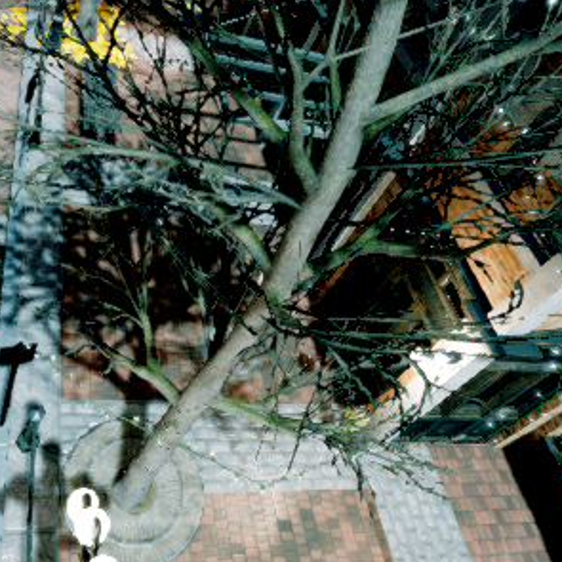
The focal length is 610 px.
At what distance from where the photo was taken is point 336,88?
14.3 ft

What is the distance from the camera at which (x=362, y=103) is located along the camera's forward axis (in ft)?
11.9

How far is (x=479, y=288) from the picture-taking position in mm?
7785

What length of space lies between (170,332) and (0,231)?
3.27 m

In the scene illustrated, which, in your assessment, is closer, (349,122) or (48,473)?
(349,122)

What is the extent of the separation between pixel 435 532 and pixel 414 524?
0.33m

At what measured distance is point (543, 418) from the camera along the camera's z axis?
10379 millimetres

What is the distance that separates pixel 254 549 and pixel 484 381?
3.85 m

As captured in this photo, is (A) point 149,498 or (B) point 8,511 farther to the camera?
(A) point 149,498

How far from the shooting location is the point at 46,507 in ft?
24.2

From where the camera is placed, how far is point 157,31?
14911 millimetres

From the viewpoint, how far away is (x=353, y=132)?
3.76m

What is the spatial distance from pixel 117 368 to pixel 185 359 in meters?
1.10

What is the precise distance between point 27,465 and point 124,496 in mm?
1267

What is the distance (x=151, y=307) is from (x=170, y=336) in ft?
1.89

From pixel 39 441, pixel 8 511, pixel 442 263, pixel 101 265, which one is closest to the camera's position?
pixel 8 511

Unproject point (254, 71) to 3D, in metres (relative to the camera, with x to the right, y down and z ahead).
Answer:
(-0.76, -5.55, 15.53)

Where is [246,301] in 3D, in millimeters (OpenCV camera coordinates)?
(-668, 303, 10703)

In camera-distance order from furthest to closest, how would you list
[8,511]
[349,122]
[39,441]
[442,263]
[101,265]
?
[101,265], [442,263], [39,441], [8,511], [349,122]

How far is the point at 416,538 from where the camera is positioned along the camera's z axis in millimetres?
9436

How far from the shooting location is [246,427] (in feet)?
30.3

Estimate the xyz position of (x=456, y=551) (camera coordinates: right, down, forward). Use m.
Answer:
(2.33, 3.69, 9.60)
